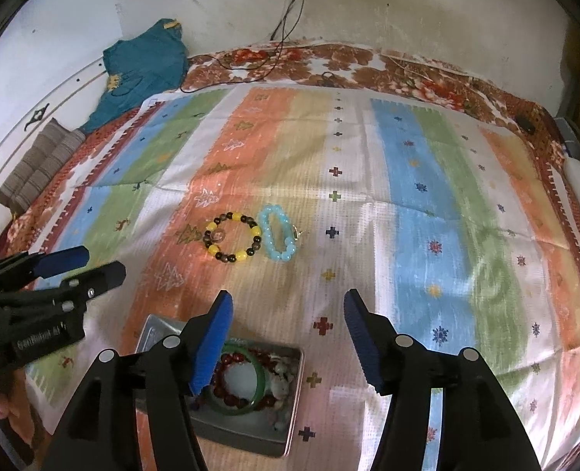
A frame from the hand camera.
### Can you estimate how far pixel [349, 303] is from the teal garment at [146, 66] (cm)? No need to be exact.
103

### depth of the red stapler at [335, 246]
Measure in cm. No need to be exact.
not in this picture

